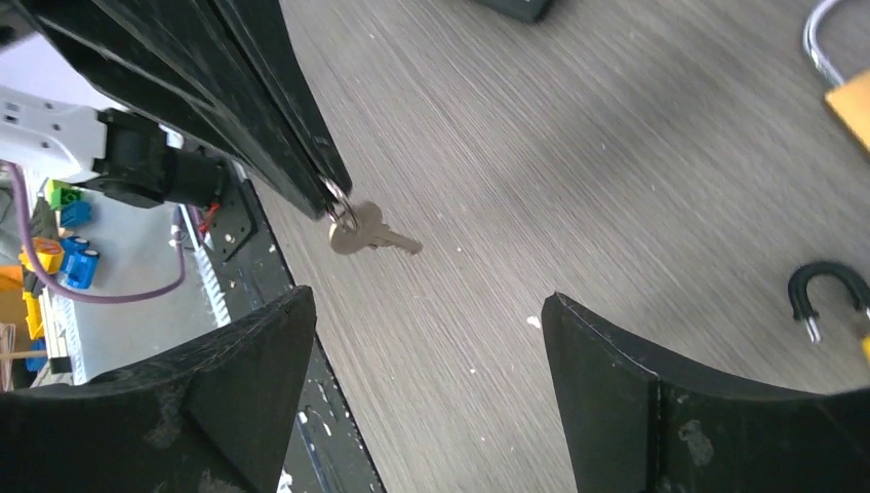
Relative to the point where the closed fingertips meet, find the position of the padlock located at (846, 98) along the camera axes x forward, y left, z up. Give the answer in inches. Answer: [3.1, -8.5, 3.7]
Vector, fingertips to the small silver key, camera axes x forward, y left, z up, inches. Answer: [-0.2, 0.7, 0.8]
